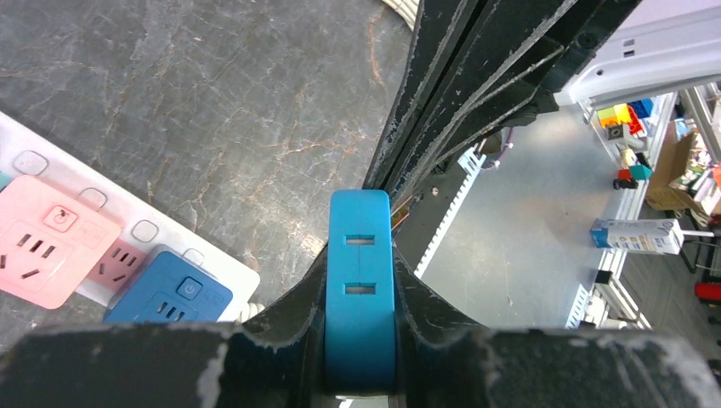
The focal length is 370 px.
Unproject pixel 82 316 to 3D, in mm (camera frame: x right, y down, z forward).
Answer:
(-223, 88, 286)

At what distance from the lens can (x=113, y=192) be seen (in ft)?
0.91

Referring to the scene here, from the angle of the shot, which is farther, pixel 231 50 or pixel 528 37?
pixel 231 50

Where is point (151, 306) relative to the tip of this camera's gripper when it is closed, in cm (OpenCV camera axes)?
(-13.6, 4.7, 8.6)

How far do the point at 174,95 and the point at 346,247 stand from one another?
0.31 m

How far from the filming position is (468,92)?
0.10m

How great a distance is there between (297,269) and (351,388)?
31.5 cm

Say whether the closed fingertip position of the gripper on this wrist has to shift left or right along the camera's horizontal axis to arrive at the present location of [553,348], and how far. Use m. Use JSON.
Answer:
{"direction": "right", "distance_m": 0.019}

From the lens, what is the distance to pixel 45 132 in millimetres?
278

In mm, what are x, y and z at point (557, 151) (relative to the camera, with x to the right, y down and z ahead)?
(343, -96, 657)

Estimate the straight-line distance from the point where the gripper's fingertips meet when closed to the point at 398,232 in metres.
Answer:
0.31

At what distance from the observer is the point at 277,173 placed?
37.7cm

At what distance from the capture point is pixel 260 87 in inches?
14.57

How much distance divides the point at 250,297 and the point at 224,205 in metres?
0.09

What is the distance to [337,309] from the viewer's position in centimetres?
8.5

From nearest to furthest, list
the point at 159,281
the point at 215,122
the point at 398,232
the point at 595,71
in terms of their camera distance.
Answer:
the point at 159,281 → the point at 215,122 → the point at 595,71 → the point at 398,232

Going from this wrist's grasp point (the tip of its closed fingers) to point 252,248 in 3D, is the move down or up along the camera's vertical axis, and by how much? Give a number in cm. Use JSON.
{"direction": "down", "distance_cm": 2.4}

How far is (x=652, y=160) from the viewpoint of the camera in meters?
0.89

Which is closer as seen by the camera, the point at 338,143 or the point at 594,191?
the point at 338,143

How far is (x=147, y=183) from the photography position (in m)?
0.31

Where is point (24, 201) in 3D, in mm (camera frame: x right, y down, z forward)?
(-191, -2, 203)

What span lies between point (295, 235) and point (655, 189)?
296.5 centimetres

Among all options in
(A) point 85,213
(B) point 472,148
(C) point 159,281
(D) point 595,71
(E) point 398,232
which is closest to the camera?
(A) point 85,213

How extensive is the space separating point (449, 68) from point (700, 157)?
3.25m

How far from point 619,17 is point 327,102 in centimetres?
32.7

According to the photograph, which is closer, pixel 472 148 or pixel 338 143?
pixel 338 143

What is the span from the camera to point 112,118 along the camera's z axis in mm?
301
